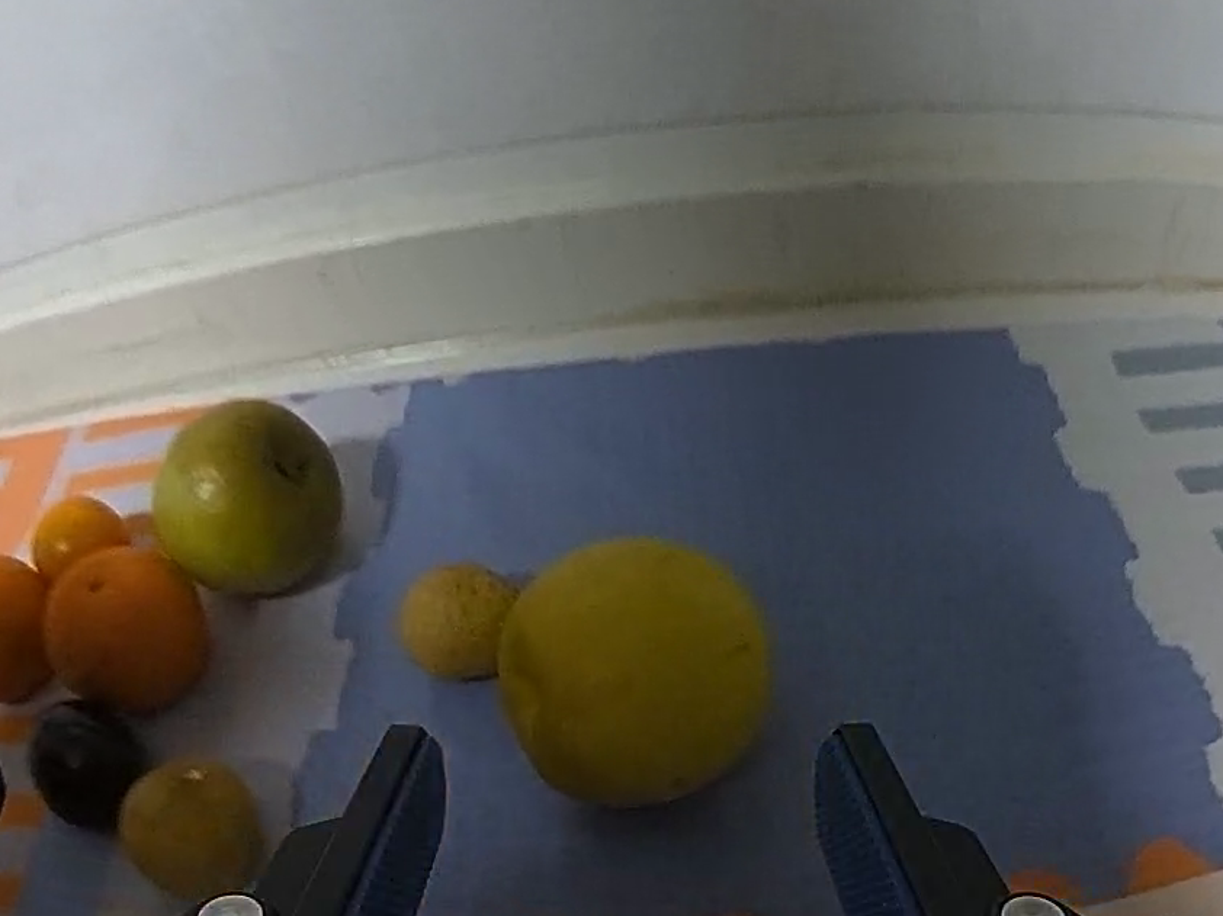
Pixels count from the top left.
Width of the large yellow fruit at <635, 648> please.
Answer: That'd be about 5 centimetres.
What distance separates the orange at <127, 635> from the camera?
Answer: Its depth is about 18 centimetres.
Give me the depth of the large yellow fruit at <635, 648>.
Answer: Close to 14 centimetres.
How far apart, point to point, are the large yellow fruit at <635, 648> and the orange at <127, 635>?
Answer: Straight line: 12 centimetres.
